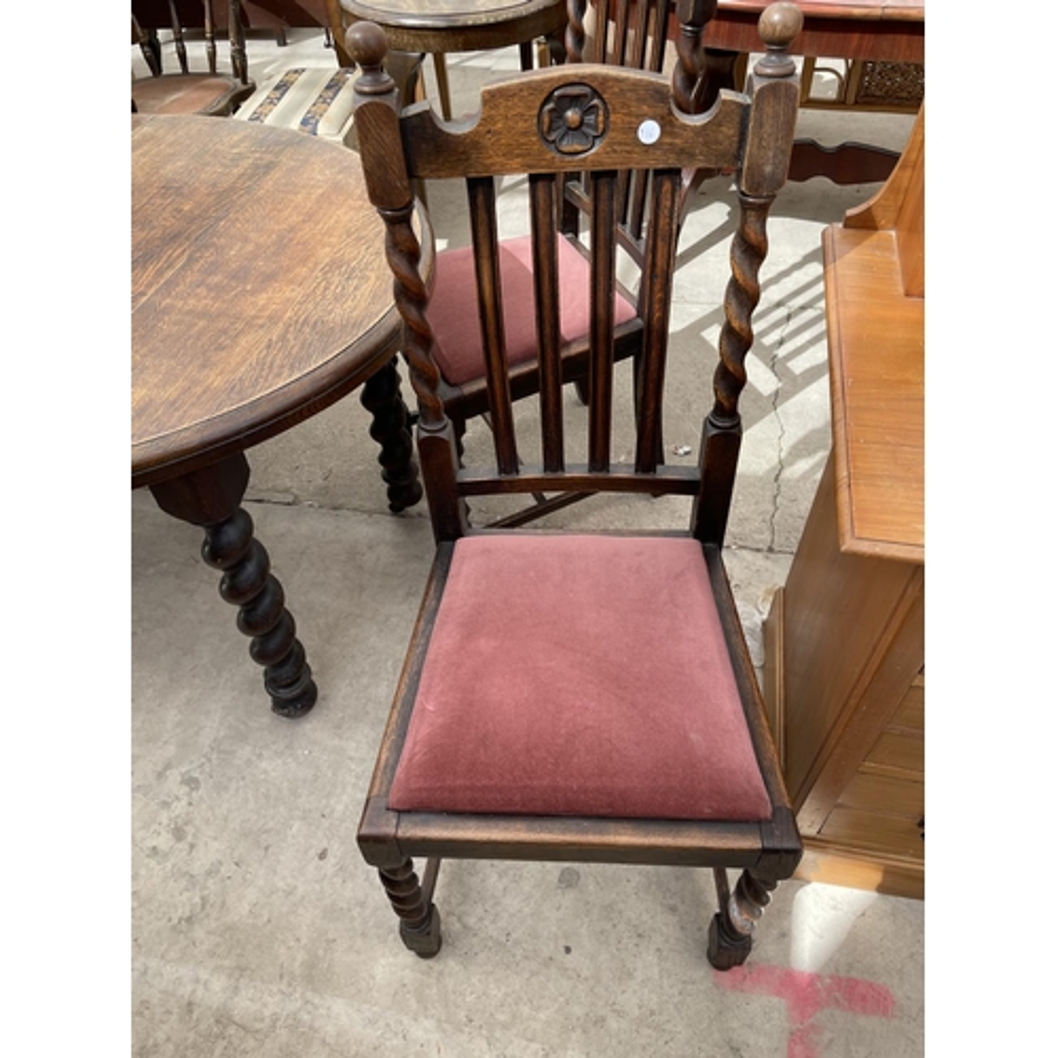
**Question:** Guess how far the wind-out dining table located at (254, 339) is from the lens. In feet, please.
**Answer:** 4.7 feet

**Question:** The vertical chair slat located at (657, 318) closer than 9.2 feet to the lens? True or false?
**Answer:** true

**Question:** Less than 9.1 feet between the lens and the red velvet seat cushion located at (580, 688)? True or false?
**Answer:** true

